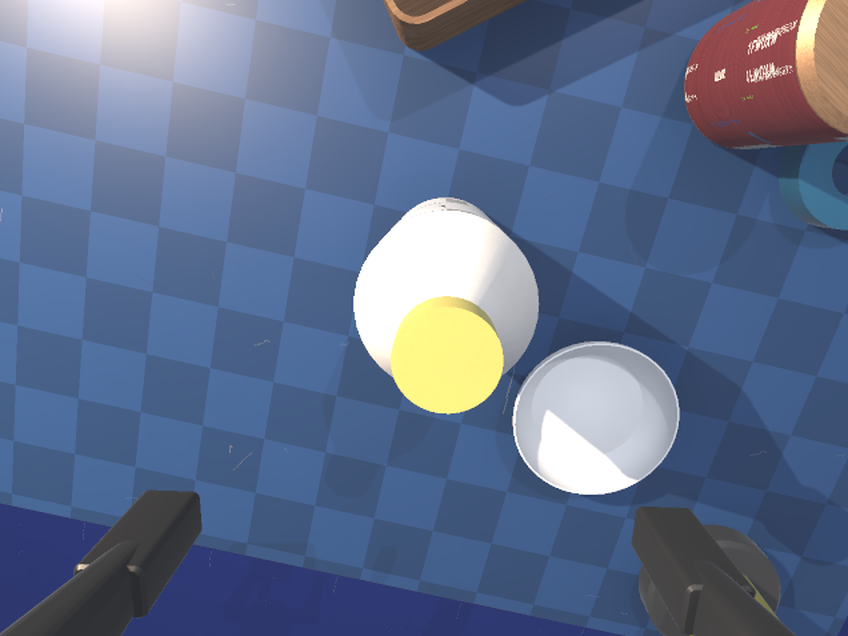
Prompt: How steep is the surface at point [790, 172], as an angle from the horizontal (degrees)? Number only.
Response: 90

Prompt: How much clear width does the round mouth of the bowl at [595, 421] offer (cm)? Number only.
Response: 10

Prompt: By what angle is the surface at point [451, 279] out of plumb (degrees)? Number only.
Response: 28

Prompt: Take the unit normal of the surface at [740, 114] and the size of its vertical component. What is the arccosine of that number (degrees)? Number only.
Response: 90

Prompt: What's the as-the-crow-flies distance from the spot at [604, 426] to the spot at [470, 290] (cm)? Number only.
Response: 23

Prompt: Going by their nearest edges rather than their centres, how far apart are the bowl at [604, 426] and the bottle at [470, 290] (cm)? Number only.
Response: 5

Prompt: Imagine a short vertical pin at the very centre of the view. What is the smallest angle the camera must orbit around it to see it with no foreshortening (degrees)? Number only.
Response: 75

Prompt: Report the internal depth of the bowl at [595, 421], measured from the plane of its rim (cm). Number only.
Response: 2

